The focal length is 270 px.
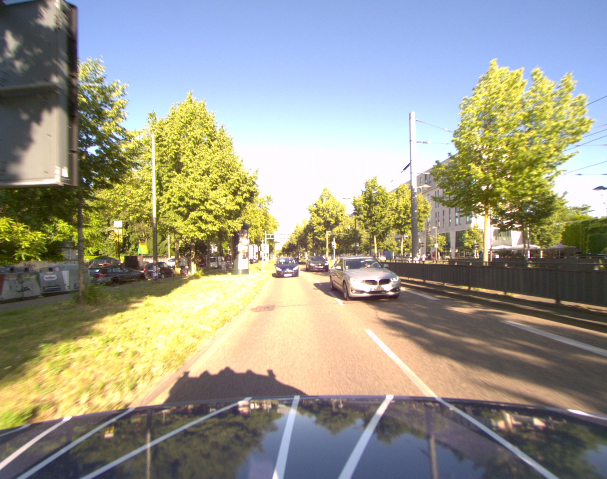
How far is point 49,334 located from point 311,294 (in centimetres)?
860

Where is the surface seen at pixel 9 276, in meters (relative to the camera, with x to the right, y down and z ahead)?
(-11.06, 1.41, 10.01)

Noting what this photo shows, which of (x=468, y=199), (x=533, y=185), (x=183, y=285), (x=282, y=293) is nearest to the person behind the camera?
(x=533, y=185)

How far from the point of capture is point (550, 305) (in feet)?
21.1

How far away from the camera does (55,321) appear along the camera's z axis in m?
6.24

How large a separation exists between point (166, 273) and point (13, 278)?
13.0 meters

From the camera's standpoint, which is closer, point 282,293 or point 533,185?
point 533,185

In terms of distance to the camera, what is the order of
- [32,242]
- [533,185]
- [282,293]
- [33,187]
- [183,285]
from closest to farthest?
[33,187], [533,185], [282,293], [183,285], [32,242]

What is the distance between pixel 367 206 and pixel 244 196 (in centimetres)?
828

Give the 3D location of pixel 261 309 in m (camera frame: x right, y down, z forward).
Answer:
(-1.42, 2.37, 9.03)

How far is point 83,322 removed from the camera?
6283mm

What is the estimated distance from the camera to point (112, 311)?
25.3 feet

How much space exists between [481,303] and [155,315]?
910 cm

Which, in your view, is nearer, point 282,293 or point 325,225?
point 282,293

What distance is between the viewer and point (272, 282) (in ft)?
59.4

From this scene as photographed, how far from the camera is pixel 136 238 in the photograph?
56.0 m

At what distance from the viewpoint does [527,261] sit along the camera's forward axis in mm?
20288

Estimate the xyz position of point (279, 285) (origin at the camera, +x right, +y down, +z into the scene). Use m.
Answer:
(-1.39, 2.73, 15.87)

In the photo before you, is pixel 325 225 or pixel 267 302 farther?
pixel 325 225

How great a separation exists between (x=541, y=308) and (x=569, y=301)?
71 cm

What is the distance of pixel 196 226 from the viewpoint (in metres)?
14.9

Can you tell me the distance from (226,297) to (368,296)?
18.0 ft

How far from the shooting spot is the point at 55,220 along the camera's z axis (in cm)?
740
